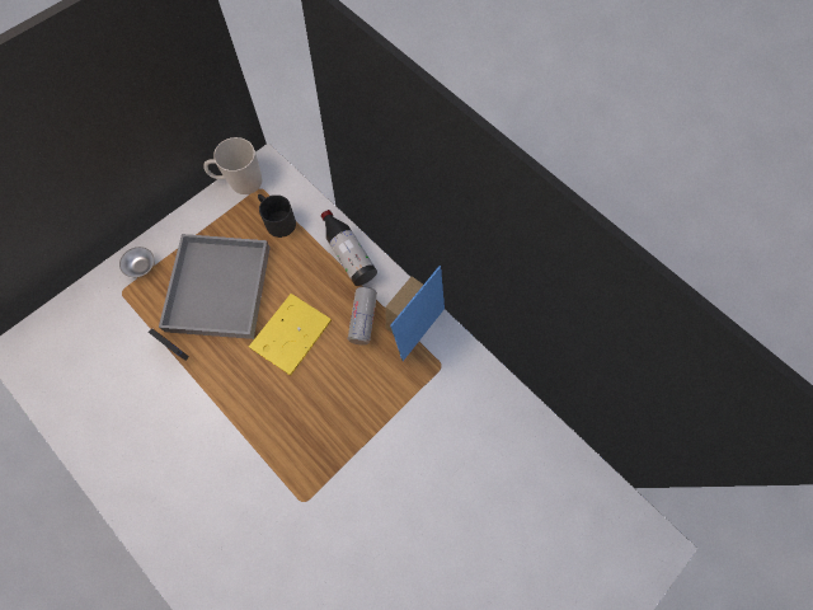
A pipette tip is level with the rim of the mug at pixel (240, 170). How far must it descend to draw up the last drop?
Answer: 0.11 metres.
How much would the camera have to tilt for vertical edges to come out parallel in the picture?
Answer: 70 deg.
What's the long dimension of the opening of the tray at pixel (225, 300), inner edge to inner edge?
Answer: 0.23 metres.
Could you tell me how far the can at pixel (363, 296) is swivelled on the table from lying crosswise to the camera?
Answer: 83 deg.
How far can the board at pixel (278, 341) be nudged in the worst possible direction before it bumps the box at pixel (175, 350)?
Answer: 0.14 metres.
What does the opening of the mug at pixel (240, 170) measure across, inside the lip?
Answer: 0.10 metres.
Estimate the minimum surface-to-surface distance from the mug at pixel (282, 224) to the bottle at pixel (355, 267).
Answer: 0.07 metres.
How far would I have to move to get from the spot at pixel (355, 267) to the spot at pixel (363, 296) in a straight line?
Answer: 0.08 metres.
